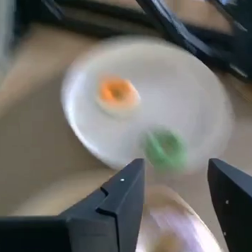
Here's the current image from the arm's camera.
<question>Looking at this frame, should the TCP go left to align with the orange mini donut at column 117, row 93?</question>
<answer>Yes.</answer>
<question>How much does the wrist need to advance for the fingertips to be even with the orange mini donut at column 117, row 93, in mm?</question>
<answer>182 mm.</answer>
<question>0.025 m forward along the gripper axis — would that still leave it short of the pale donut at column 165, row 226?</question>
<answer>Yes.</answer>
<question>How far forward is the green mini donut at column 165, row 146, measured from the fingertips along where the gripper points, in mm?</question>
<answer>132 mm.</answer>
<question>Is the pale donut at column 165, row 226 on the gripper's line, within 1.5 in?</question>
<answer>No.</answer>
